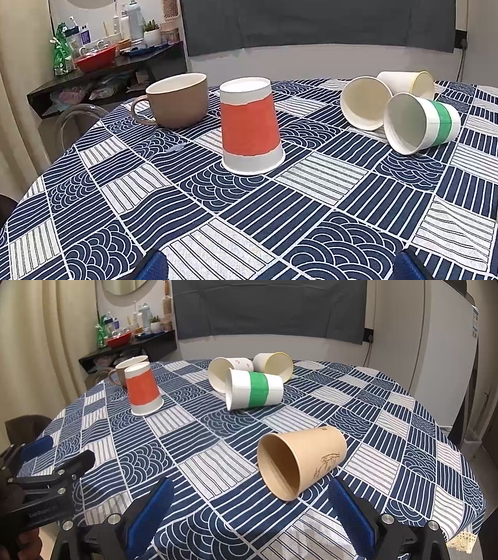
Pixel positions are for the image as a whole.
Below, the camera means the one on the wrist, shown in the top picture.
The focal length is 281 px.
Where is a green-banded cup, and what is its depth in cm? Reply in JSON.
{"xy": [421, 123], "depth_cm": 29.7}
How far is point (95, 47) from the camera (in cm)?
89.5
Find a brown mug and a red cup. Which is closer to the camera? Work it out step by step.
Brown mug: at (178, 100), depth ≈ 37.5 cm
Red cup: at (250, 127), depth ≈ 27.7 cm
Compare the depths: 27.7 < 37.5
Closer: red cup
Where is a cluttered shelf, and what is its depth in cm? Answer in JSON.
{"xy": [98, 73], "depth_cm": 79.0}
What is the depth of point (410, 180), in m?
0.276
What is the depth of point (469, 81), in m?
1.001
